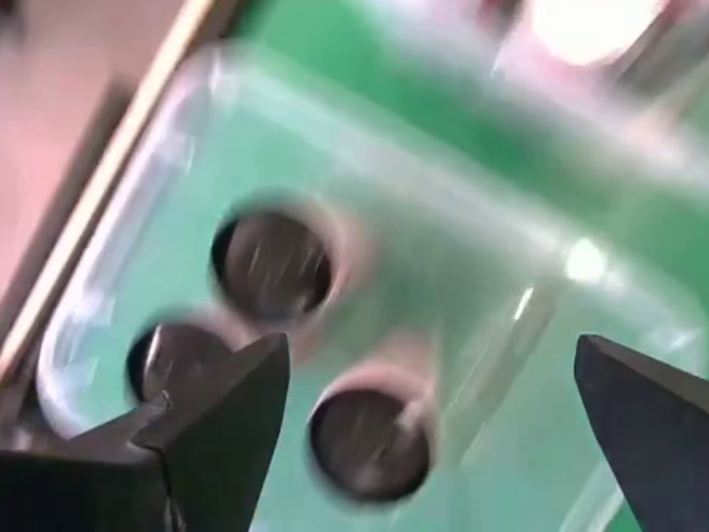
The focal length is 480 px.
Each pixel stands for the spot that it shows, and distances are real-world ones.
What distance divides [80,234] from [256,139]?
158 mm

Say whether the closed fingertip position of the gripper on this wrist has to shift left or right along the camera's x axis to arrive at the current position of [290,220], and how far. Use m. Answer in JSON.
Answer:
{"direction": "left", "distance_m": 0.044}

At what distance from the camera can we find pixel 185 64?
36.9cm

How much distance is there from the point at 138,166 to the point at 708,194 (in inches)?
16.28

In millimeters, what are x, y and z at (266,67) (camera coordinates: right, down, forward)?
(-64, -146, 357)

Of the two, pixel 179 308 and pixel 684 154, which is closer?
pixel 684 154

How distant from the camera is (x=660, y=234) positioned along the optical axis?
31.2 centimetres

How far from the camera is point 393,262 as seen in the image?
0.350 m

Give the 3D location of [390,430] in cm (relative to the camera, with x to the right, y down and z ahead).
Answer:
(1.5, 6.8, 19.6)

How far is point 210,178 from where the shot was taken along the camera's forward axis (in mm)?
371

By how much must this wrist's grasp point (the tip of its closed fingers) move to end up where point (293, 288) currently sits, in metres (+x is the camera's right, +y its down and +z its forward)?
(-0.043, -0.011, 0.088)

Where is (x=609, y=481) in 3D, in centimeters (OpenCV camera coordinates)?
(18.5, 15.6, 33.0)

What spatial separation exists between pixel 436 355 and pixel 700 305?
186 millimetres

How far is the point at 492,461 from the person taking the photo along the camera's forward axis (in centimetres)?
34.6

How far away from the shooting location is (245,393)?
0.082 m

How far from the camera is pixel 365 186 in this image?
0.350 metres

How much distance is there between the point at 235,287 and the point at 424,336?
0.185 m

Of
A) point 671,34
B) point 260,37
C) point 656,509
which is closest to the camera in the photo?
point 656,509

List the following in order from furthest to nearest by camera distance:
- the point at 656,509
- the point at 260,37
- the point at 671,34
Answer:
the point at 260,37 → the point at 671,34 → the point at 656,509

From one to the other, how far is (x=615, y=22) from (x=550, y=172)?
10.5cm

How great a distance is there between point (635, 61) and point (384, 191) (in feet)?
0.622

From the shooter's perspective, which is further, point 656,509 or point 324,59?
point 324,59

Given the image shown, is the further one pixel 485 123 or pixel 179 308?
pixel 179 308

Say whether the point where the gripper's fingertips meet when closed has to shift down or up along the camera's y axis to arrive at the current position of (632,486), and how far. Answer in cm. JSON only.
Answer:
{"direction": "down", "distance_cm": 2.0}

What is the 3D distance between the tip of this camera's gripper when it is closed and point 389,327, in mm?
247

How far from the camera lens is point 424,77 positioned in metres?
0.336

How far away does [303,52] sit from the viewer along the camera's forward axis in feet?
1.154
